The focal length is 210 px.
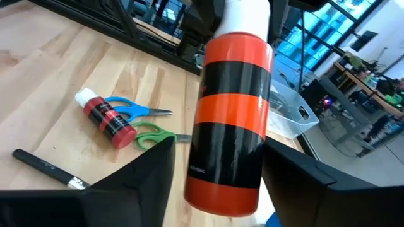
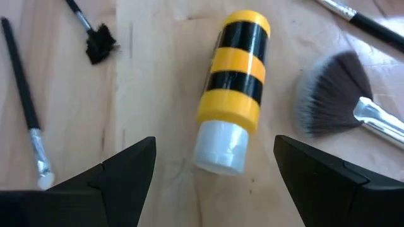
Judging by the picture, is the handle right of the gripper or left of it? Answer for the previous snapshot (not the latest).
Left

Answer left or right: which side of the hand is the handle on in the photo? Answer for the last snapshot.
Right

